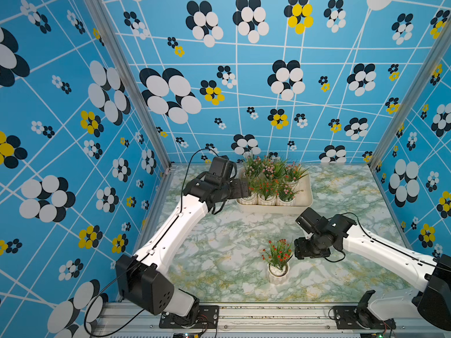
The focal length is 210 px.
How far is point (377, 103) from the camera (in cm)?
98.0
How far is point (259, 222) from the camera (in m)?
1.00
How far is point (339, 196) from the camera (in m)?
1.09
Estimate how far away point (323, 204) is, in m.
1.06
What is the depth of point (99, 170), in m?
0.74
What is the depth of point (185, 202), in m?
0.51
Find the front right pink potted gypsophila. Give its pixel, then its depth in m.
(275, 170), 0.998 m
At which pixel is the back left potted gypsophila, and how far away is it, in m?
(254, 167), 1.028 m
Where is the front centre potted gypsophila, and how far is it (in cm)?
(277, 256), 73.8 cm
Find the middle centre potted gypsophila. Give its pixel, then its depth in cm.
(286, 190), 93.2 cm
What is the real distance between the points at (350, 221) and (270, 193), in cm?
42.6
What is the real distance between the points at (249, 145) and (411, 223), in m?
0.86
